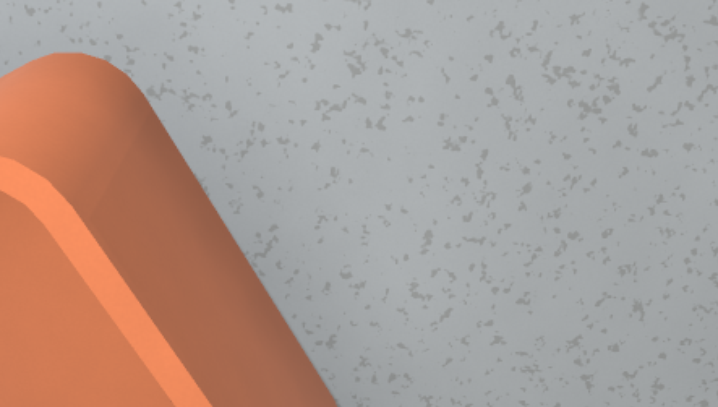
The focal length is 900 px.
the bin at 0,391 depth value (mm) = 272
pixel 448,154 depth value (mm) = 256
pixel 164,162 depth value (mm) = 234
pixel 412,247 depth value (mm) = 266
